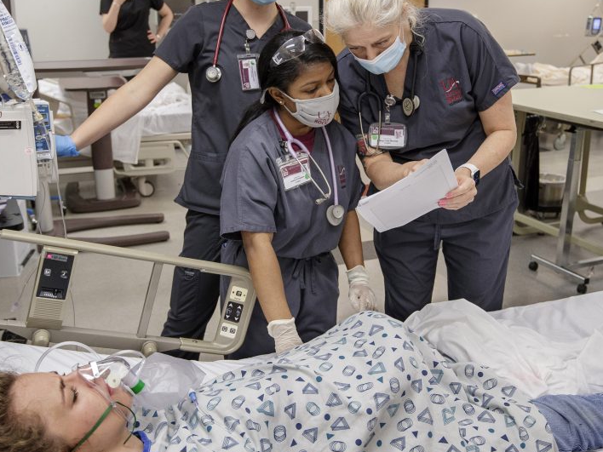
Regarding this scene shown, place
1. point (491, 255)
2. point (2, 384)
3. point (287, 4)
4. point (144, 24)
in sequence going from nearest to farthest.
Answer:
point (2, 384) < point (491, 255) < point (144, 24) < point (287, 4)

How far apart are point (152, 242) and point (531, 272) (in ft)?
6.77

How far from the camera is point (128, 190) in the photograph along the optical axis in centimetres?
490

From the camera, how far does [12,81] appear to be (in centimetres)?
166

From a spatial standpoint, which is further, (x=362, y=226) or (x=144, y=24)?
(x=144, y=24)

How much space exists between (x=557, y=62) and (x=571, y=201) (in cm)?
551

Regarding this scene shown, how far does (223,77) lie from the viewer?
76.2 inches

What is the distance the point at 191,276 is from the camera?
2076 millimetres

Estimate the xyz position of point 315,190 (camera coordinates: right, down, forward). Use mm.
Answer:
(36, -91, 1774)

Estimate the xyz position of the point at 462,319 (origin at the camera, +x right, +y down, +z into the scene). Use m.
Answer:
(0.44, 0.26, 1.90)

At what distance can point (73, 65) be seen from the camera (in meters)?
4.45

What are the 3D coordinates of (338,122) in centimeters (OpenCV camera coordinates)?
(10, -28, 191)

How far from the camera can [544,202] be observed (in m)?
4.15

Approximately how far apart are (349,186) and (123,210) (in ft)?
9.84

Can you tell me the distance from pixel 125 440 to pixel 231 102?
94 cm

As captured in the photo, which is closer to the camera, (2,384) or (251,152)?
(2,384)

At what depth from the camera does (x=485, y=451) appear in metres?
1.43

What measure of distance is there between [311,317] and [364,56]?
700mm

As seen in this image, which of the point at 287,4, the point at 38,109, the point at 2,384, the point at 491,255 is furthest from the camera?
the point at 287,4

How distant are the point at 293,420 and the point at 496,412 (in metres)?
0.46

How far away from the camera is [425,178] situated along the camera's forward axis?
1642 millimetres

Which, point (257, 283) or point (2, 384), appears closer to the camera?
point (2, 384)

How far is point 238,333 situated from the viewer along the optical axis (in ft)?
5.99
